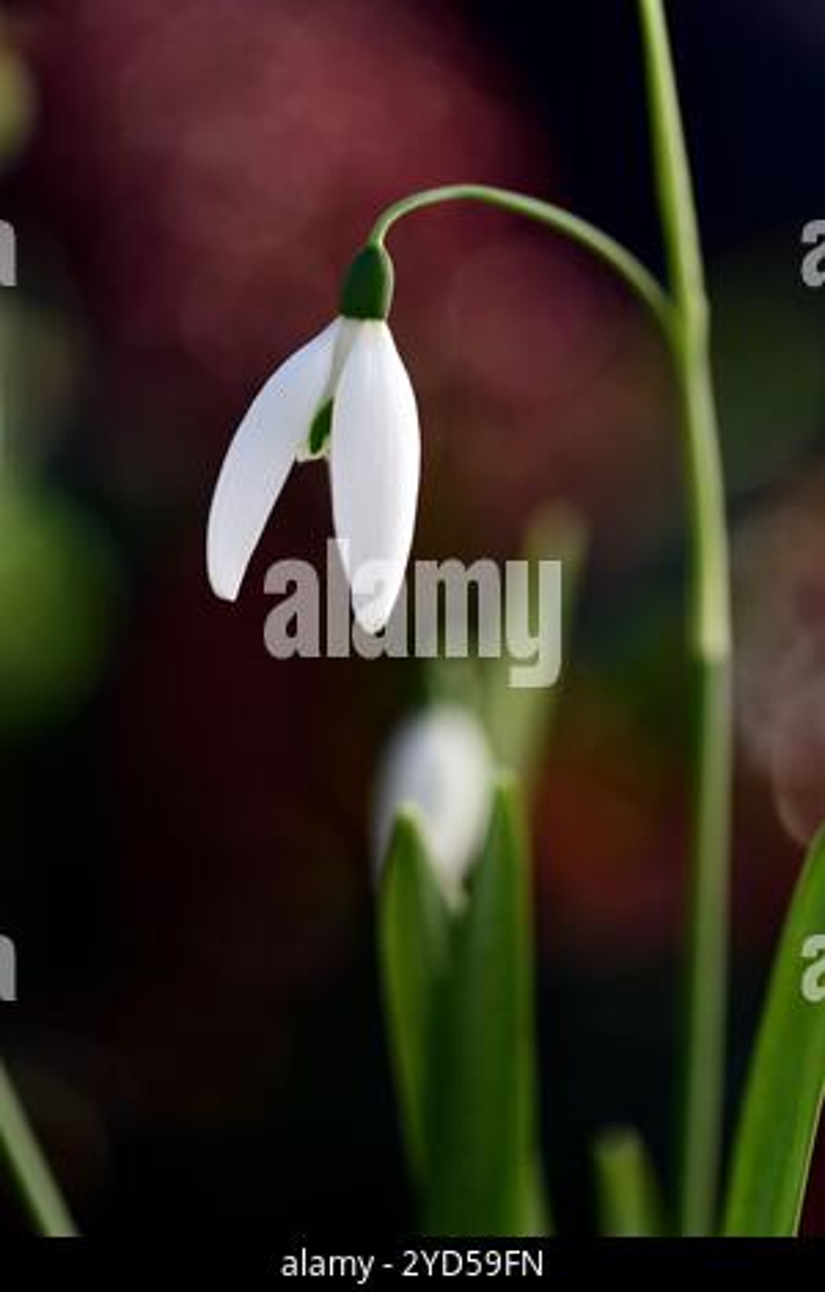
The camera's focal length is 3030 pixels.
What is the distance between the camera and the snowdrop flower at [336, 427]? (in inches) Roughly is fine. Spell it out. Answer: Nine inches
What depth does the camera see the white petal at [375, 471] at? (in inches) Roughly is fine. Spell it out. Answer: Nine inches
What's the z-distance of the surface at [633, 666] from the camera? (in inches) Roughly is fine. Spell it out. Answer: Thirteen inches
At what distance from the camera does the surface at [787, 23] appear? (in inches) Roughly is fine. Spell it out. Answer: Twelve inches
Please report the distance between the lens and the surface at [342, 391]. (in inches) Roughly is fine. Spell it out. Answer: Nine inches
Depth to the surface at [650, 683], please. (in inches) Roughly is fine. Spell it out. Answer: Thirteen inches
